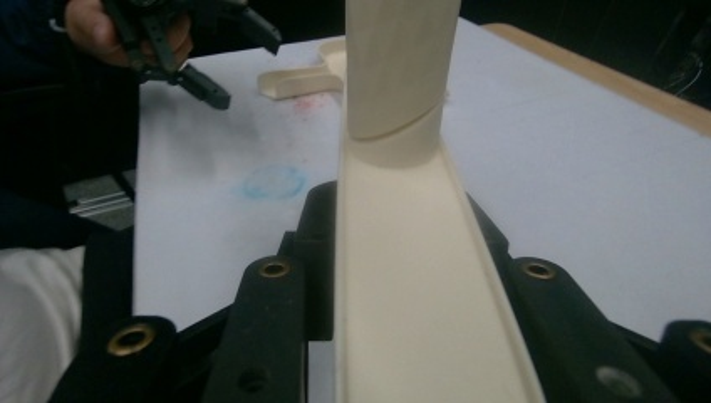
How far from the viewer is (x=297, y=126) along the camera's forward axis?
35.9cm

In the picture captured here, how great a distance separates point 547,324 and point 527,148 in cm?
30.6

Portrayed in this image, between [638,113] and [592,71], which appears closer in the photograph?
[638,113]

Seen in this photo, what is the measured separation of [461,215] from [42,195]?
0.462 m

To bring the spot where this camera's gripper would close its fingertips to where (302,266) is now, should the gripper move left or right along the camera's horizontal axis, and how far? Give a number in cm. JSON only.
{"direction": "left", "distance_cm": 2.0}

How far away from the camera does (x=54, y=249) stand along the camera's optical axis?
31.9 centimetres

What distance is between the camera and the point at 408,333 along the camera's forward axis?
0.216 ft

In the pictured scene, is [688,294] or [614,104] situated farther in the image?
[614,104]

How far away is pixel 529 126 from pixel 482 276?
330 millimetres

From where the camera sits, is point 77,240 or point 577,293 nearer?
point 577,293

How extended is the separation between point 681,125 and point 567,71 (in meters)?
0.140

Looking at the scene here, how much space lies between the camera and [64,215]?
13.54 inches

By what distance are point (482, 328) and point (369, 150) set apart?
5.6 centimetres

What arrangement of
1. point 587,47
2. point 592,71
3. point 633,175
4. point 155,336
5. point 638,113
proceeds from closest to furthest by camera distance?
point 155,336, point 633,175, point 638,113, point 592,71, point 587,47

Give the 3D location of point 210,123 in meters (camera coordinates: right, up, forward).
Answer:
(-0.144, 0.079, 0.364)

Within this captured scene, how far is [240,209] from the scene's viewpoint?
0.898 ft

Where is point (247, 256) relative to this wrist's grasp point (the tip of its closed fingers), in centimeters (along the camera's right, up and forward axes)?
(-8.0, -2.7, 12.9)

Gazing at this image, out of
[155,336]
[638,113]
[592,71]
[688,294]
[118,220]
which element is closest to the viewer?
[155,336]

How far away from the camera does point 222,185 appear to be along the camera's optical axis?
0.295m

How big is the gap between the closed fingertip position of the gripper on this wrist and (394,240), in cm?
3.0

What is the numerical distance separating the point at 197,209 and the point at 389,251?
0.762 feet

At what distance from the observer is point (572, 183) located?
292mm

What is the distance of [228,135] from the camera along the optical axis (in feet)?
1.143

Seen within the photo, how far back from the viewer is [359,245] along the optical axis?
8.1 cm

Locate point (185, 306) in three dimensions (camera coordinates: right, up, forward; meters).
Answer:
(-0.100, -0.061, 0.214)

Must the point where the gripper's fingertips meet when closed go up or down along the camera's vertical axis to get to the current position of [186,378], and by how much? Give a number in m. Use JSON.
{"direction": "down", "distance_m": 0.023}

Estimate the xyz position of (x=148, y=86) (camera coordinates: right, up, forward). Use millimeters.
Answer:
(-244, 138, 429)
